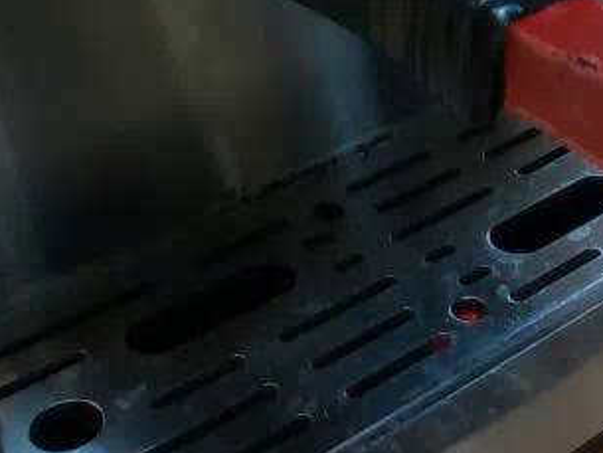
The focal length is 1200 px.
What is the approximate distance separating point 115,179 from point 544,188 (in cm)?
14.0

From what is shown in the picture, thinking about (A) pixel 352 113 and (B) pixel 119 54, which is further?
(A) pixel 352 113

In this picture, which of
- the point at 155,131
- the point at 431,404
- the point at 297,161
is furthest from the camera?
the point at 297,161

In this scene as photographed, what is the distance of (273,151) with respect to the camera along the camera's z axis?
0.402 m

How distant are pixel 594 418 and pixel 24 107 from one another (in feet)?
0.605

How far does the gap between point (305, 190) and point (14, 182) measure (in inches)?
3.94

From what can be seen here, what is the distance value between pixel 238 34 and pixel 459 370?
0.125 metres

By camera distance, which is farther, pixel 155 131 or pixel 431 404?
pixel 155 131

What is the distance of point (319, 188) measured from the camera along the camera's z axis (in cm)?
40.4

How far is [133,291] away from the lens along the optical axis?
367 millimetres

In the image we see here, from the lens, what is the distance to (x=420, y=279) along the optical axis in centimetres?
36.1

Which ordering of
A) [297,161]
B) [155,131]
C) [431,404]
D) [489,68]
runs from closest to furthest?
[489,68] → [431,404] → [155,131] → [297,161]

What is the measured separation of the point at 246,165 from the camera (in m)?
0.397

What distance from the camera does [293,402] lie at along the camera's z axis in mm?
323

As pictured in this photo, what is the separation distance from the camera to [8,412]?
0.329 meters

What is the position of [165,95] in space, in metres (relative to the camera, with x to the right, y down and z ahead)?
(-0.041, -0.040, 0.365)

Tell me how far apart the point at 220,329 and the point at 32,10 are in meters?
0.103

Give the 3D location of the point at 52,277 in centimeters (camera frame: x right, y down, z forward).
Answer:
(-7.5, 1.5, 36.8)

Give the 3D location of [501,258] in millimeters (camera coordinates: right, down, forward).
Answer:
(62, 10, 366)

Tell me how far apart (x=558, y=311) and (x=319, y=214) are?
9.0 cm

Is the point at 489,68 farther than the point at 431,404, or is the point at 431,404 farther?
the point at 431,404

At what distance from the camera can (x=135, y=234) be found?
38.1 cm

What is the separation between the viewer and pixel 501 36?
7.32 inches
